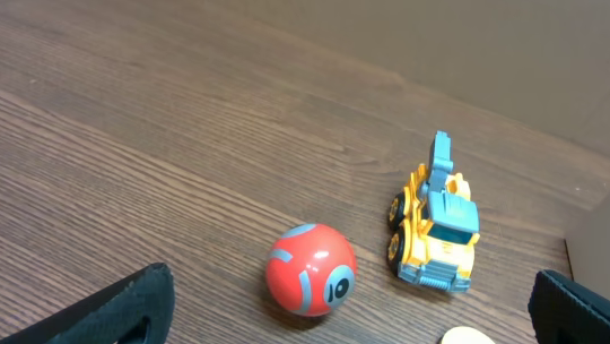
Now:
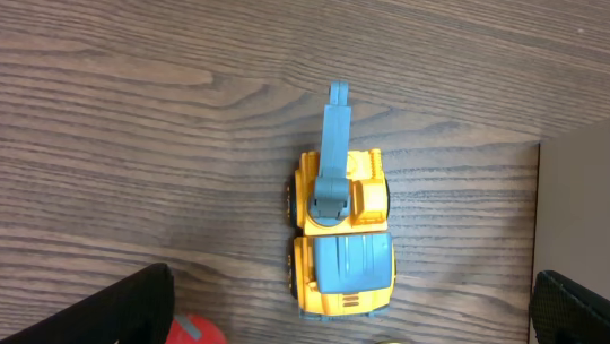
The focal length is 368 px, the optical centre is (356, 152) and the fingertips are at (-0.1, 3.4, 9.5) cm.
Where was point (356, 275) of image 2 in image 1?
[456, 217]
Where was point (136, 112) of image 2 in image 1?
[296, 151]
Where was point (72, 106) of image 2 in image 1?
[261, 139]
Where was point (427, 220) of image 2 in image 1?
[487, 260]
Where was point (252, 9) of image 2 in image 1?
[369, 129]
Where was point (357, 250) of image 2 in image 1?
[457, 203]
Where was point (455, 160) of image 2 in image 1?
[503, 230]
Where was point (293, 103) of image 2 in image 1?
[391, 173]
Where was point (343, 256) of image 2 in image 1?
[448, 203]
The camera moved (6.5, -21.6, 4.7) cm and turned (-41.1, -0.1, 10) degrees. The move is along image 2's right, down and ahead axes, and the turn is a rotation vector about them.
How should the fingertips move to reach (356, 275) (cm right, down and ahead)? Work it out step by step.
Same point in image 1: (456, 217)
Lens distortion: small
Without the rotation = (456, 217) rotated by (41.1, 0.1, -10) degrees = (459, -92)
Parallax in y = -92 - 275 = -367 px
Pixels from centre = -92 - 152 = -244 px
Depth = (focal length × move down - pixels from centre × move ahead) / parallax = (368 × (-21.6) - (-244) × 4.7) / (-367) = (-7948.8 - (-1146.8)) / (-367) = -6802 / (-367) = 18.5 cm
Right of the camera = (x - centre x) × depth / focal length = (356 - 356) × 18.5 / 368 = 0.0 cm
Down from the camera = (y - centre y) × depth / focal length = (275 - 152) × 18.5 / 368 = 6.2 cm
From the fingertips = (right, down, depth) - fingertips = (0.0, 6.2, 18.5) - (-0.1, 3.4, 9.5) = (0.1, 2.8, 9.0) cm
If I closed now, would that point be between the fingertips? no
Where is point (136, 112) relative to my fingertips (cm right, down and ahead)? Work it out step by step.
Same point in image 1: (296, 151)
Lens distortion: small
Without the rotation = (296, 151) rotated by (41.1, 0.1, -10) degrees = (250, -152)
Parallax in y = -152 - 112 = -264 px
Pixels from centre = -152 - 152 = -304 px
Depth = (focal length × move down - pixels from centre × move ahead) / parallax = (368 × (-21.6) - (-304) × 4.7) / (-264) = (-7948.8 - (-1428.8)) / (-264) = -6520 / (-264) = 24.7 cm
Right of the camera = (x - centre x) × depth / focal length = (136 - 356) × 24.7 / 368 = -14.8 cm
Down from the camera = (y - centre y) × depth / focal length = (112 - 152) × 24.7 / 368 = -2.7 cm
From the fingertips = (right, down, depth) - fingertips = (-14.8, -2.7, 24.7) - (-0.1, 3.4, 9.5) = (-14.7, -6.1, 15.2) cm
If I closed now, would that point be between the fingertips? no
